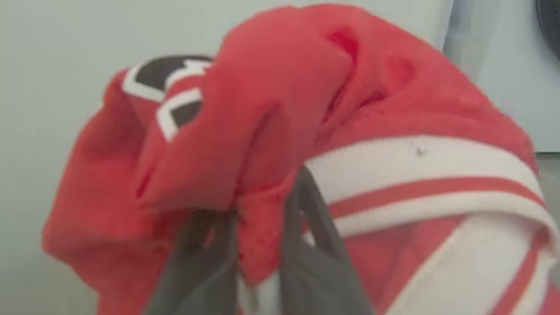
**Estimate the distance between the camera and the spot at pixel [96, 34]. Give it in mm. Just the number.**
483

**I'd like the distance from the camera to the spot at pixel [60, 35]. Give it in mm. Just the number.**
461

**I'd like to know the distance between the spot at pixel [64, 12] and the spot at pixel [54, 289]. Give it in mm. Just the number.**
245

